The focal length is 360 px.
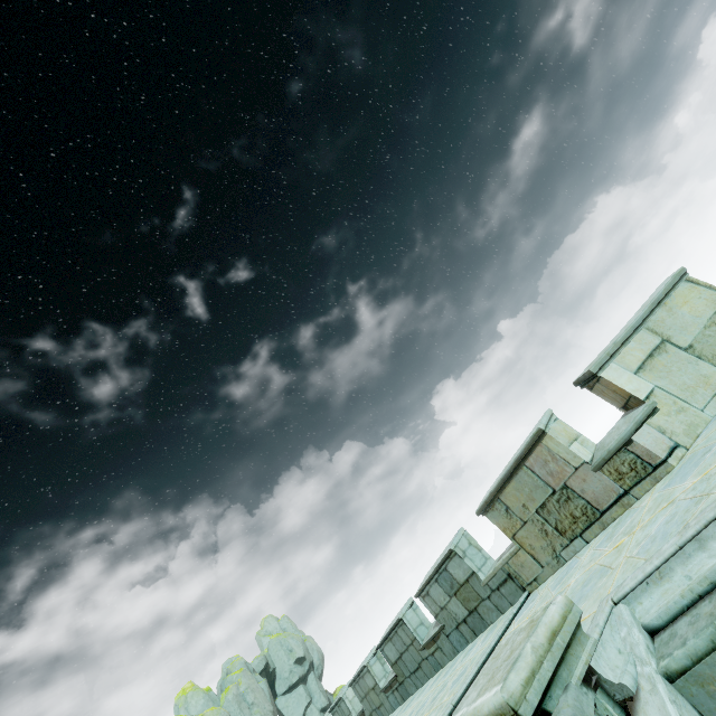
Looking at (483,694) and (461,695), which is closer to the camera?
(483,694)

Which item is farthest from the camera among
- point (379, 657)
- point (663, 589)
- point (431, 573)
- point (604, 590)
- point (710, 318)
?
point (379, 657)

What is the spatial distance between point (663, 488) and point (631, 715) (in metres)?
2.86

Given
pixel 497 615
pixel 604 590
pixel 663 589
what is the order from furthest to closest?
pixel 497 615, pixel 604 590, pixel 663 589

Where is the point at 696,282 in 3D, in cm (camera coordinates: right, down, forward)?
(503, -112, 532)

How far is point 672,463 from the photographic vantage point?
4.41 metres

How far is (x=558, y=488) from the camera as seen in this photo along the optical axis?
5500 mm

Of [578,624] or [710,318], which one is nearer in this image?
[578,624]

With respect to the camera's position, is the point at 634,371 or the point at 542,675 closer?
the point at 542,675

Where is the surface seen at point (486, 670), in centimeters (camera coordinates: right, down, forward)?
(97, 237, 271)

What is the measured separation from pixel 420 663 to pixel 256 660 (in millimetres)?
41806

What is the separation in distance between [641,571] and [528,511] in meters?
3.64

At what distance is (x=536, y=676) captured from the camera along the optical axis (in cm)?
212

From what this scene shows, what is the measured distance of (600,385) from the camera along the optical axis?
540 cm

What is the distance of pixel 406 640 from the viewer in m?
9.45

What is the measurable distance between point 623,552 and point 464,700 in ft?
7.51

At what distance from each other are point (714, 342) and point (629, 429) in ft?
6.08

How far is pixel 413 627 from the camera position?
934cm

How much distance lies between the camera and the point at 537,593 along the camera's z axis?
5844 mm

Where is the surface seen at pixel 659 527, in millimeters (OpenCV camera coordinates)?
(2791, 1569, 3314)

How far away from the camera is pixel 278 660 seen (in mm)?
41500

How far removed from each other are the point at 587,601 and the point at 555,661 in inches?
67.2

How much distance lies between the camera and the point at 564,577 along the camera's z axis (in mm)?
5055
